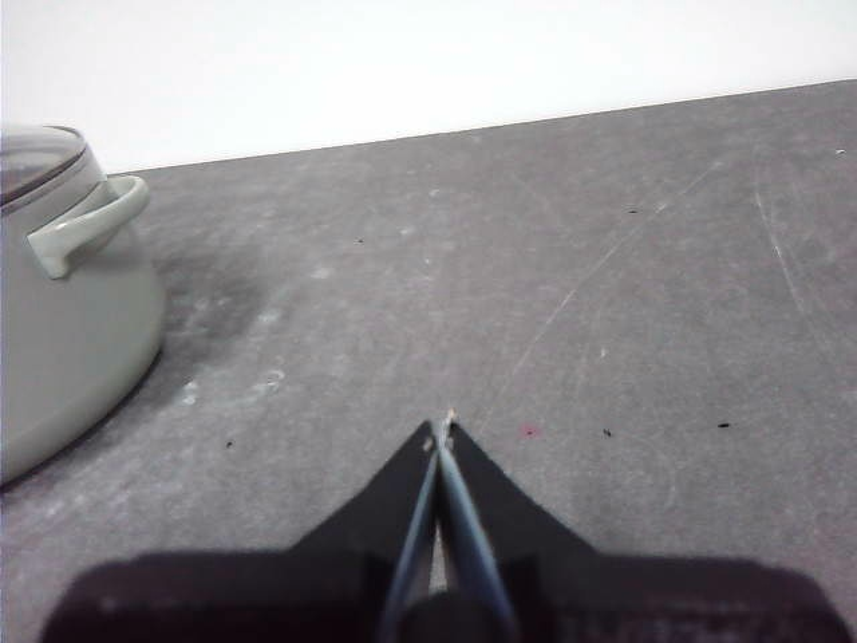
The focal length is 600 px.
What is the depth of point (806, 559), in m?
0.22
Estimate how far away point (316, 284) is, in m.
0.46
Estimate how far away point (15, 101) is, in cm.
75.9
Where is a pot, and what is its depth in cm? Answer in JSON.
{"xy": [85, 300], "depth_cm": 31.0}
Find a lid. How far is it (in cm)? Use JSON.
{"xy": [36, 154], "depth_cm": 39.1}
